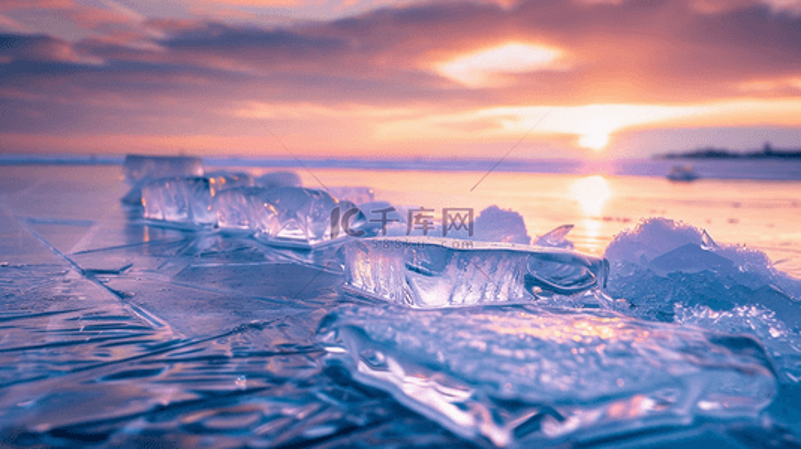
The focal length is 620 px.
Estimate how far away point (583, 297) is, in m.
0.99
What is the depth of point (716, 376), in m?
0.66
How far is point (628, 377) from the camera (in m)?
0.66
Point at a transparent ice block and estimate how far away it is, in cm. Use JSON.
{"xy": [286, 214], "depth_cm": 151.2}
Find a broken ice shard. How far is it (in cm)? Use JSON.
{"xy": [463, 270], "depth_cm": 94.6}
